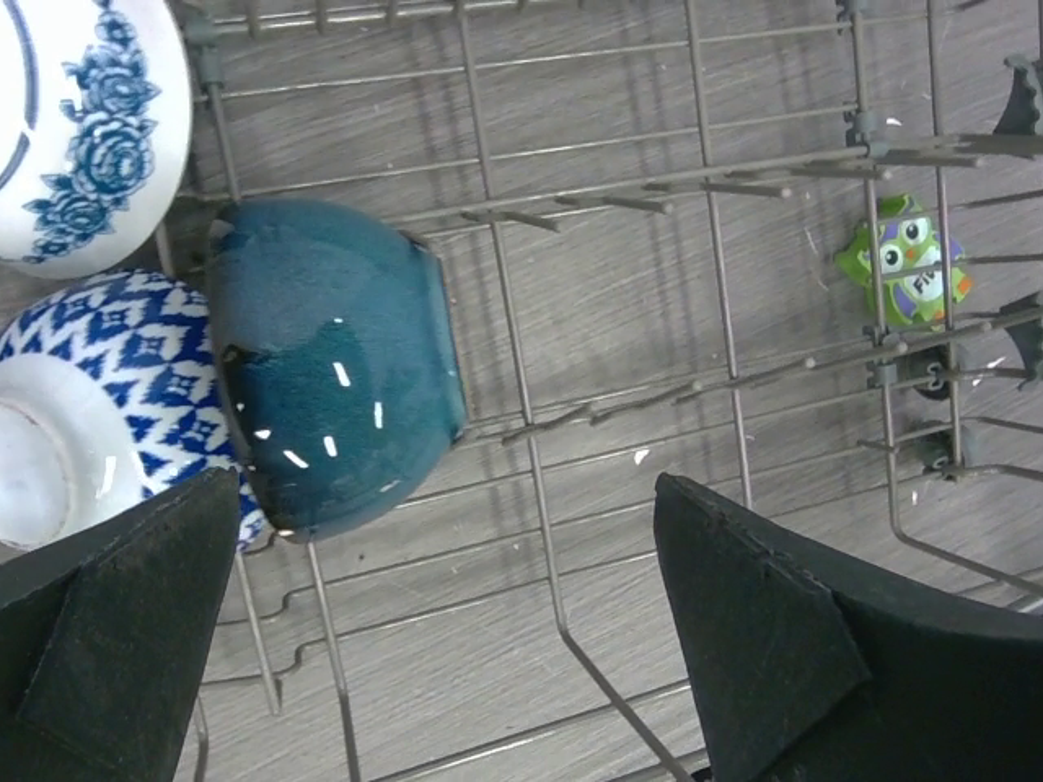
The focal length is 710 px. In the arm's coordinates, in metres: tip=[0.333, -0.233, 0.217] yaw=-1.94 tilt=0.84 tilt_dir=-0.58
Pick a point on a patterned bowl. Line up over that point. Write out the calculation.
Patterned bowl: at (7, 105)
Where the gripper would land: (394, 441)
Gap right in the picture ≈ -0.106 m
Gap up in the picture ≈ 0.095 m
Picture right, in the arm's axes = (cos(yaw), sin(yaw)) = (cos(-1.94), sin(-1.94)) = (-0.361, -0.933)
Picture up, in the arm's axes = (-sin(yaw), cos(yaw)) = (0.933, -0.361)
Move = gap right × picture right + gap up × picture up = -0.106 × (-0.361, -0.933) + 0.095 × (0.933, -0.361) = (0.127, 0.065) m
New position = tip + move = (0.333, -0.233) + (0.127, 0.065) = (0.460, -0.168) m
Distance to move = √(0.127² + 0.065²) = 0.143 m
Lined up before the move (within 0.02 m)? 0.143 ≥ 0.02, so no
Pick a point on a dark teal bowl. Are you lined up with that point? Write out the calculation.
Dark teal bowl: at (343, 398)
Where the gripper would land: (394, 441)
Gap right in the picture ≈ -0.016 m
Gap up in the picture ≈ 0.014 m
Picture right, in the arm's axes = (cos(yaw), sin(yaw)) = (cos(-1.94), sin(-1.94)) = (-0.361, -0.933)
Picture up, in the arm's axes = (-sin(yaw), cos(yaw)) = (0.933, -0.361)
Move = gap right × picture right + gap up × picture up = -0.016 × (-0.361, -0.933) + 0.014 × (0.933, -0.361) = (0.019, 0.010) m
New position = tip + move = (0.333, -0.233) + (0.019, 0.010) = (0.352, -0.223) m
Distance to move = √(0.019² + 0.010²) = 0.021 m
Lined up (within 0.02 m)? 0.021 ≥ 0.02, so no
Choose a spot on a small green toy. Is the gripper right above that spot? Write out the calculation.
Small green toy: at (910, 237)
Where the gripper would land: (394, 441)
Gap right in the picture ≈ 0.299 m
Gap up in the picture ≈ 0.093 m
Picture right, in the arm's axes = (cos(yaw), sin(yaw)) = (cos(-1.94), sin(-1.94)) = (-0.361, -0.933)
Picture up, in the arm's axes = (-sin(yaw), cos(yaw)) = (0.933, -0.361)
Move = gap right × picture right + gap up × picture up = 0.299 × (-0.361, -0.933) + 0.093 × (0.933, -0.361) = (-0.021, -0.313) m
New position = tip + move = (0.333, -0.233) + (-0.021, -0.313) = (0.312, -0.546) m
Distance to move = √((-0.021)² + (-0.313)²) = 0.314 m
Lined up (within 0.02 m)? 0.314 ≥ 0.02, so no
